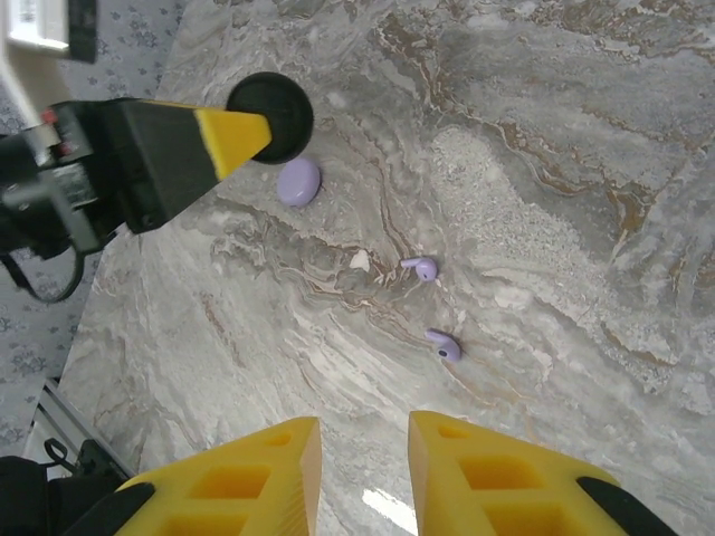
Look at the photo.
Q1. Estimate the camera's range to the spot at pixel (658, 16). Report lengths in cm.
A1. 27.3cm

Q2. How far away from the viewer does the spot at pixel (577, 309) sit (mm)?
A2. 262mm

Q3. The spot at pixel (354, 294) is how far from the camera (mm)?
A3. 368mm

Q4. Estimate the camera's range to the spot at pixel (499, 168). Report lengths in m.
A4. 0.314m

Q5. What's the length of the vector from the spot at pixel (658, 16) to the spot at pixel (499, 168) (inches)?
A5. 5.1in

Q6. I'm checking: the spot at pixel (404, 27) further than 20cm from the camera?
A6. yes

